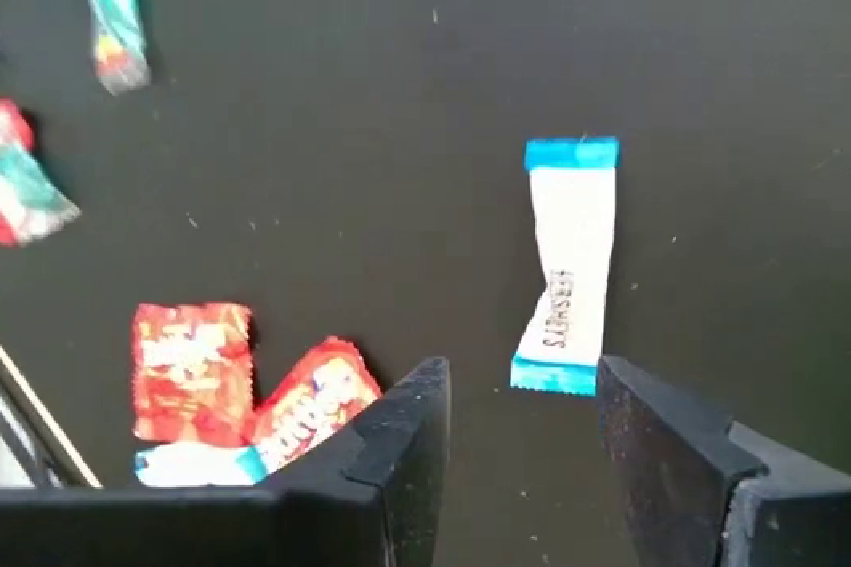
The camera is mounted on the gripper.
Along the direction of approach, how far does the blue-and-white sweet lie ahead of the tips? ~3.3 inches
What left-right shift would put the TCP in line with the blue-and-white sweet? right 0.8 inches
